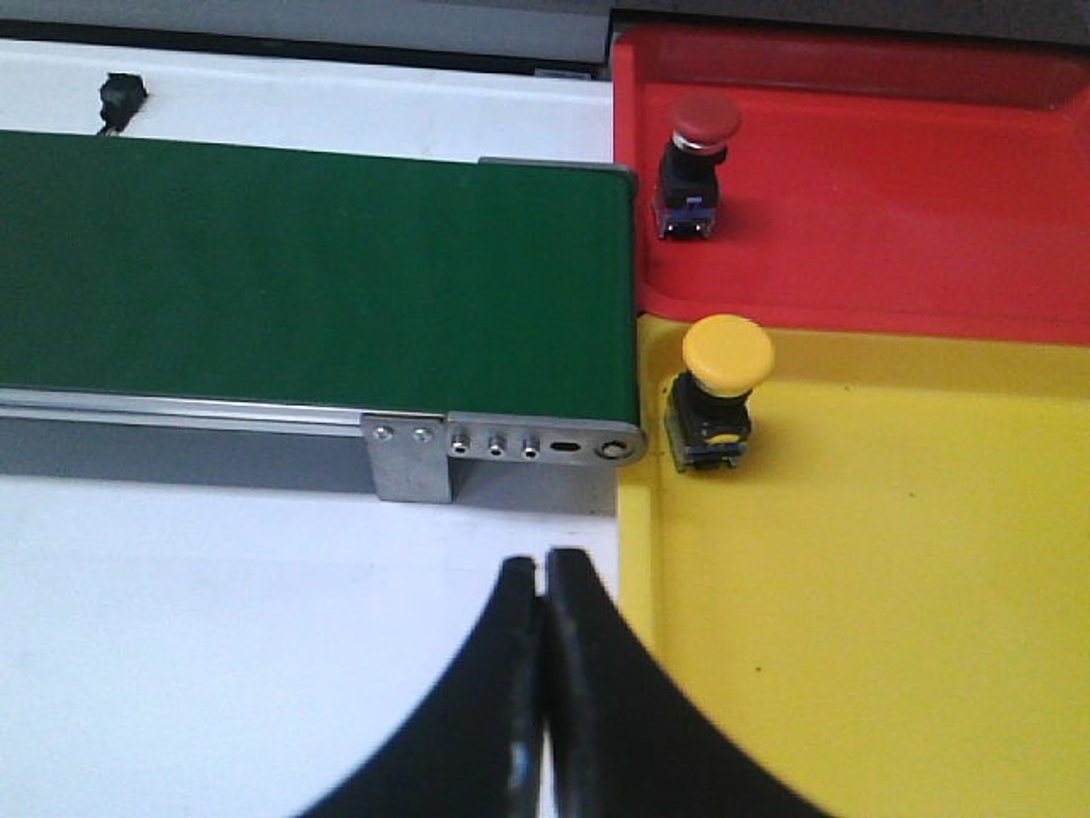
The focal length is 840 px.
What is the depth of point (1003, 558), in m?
0.38
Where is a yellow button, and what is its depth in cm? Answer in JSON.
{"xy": [728, 353], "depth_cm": 34.1}
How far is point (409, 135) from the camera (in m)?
0.53
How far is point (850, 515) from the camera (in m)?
0.38
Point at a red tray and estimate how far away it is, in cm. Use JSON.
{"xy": [906, 178], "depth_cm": 52.1}
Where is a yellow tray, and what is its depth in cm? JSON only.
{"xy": [864, 597], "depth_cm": 36.1}
